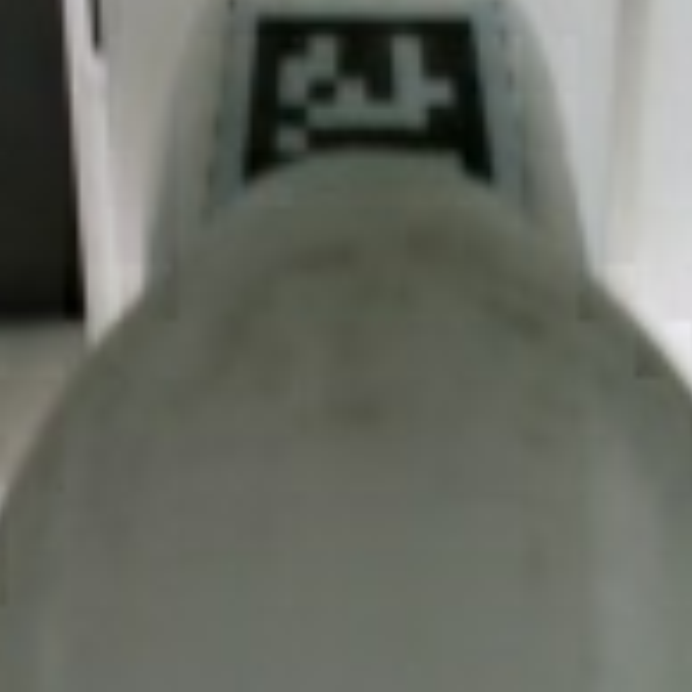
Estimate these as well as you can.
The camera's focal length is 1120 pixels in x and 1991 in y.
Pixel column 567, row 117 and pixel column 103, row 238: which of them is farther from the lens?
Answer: pixel column 103, row 238
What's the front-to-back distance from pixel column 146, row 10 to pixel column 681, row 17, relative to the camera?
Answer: 3.8 cm
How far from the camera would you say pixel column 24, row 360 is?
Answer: 19.6 cm
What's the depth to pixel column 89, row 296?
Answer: 19.3 cm
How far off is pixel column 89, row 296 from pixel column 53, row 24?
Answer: 2.7 cm
